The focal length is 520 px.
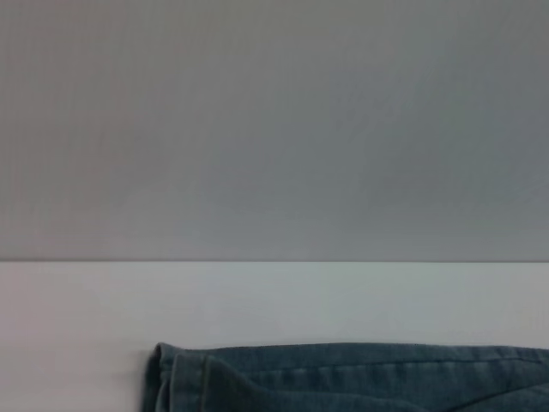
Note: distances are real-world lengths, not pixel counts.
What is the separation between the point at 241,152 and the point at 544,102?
0.197 metres

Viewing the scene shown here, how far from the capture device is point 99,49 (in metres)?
0.238

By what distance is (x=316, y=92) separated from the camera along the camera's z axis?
0.289 m

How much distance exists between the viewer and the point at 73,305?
1.053 feet

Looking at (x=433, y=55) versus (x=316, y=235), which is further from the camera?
(x=316, y=235)

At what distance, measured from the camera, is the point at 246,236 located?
0.373 metres

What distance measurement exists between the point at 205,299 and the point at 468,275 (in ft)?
0.746

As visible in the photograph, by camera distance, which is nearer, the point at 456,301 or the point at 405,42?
the point at 405,42

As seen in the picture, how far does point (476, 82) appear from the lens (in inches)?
12.27

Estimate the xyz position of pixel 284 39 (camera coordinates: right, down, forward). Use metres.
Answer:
(0.008, -0.083, 0.258)

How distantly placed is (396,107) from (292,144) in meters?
0.066

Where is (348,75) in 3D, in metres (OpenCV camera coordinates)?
(0.044, -0.072, 0.286)

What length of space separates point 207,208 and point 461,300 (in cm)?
21.8

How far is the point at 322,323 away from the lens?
364 millimetres

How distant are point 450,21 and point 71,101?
0.196 m

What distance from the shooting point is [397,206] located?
0.386m

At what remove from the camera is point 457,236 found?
1.413 feet

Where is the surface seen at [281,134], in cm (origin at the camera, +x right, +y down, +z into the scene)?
(0.8, -4.4, 30.7)

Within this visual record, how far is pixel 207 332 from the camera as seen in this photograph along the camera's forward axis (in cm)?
33.4

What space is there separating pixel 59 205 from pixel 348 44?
18.9 centimetres
